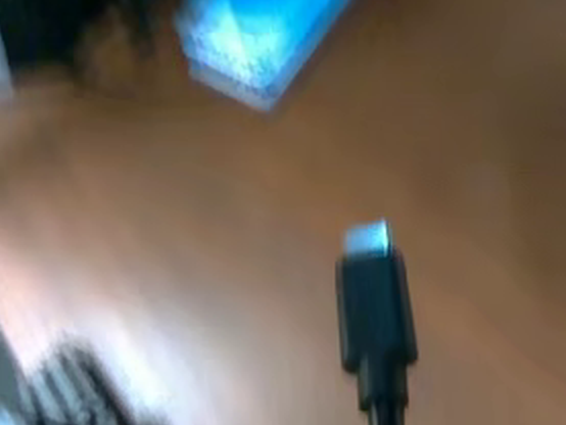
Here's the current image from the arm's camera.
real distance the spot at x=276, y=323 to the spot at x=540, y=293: 229 millimetres
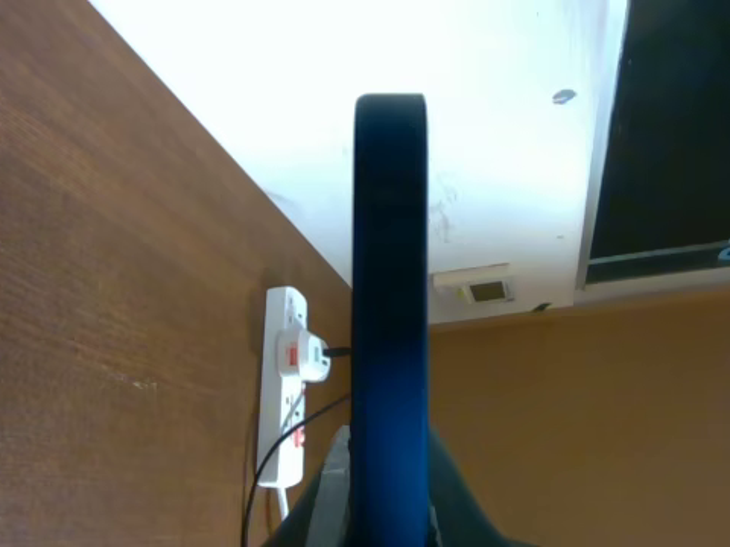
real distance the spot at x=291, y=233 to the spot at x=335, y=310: 158 millimetres
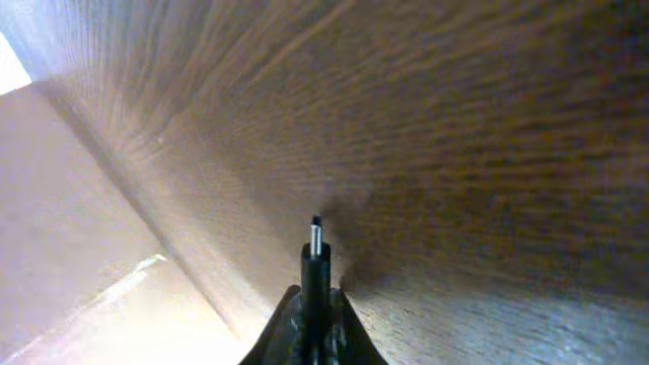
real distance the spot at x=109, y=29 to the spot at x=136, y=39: 26 millimetres
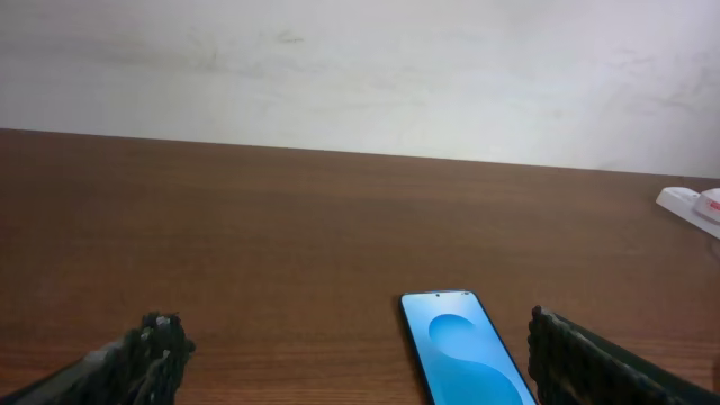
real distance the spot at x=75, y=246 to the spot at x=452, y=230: 406 millimetres
